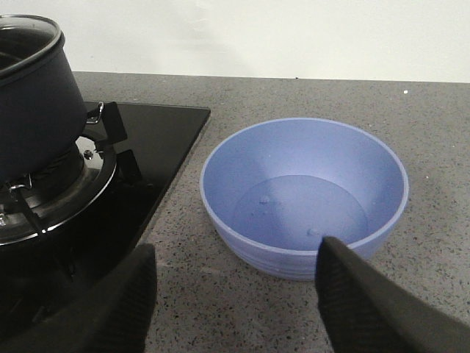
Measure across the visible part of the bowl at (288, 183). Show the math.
Physical size ≈ 14.4 cm
Opposite edges: (216, 229), (397, 157)
Size in pixels = √((397 - 216)² + (229 - 157)²) = 195 px
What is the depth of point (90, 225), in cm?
33.4
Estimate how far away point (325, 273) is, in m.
0.105
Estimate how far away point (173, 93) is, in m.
0.531
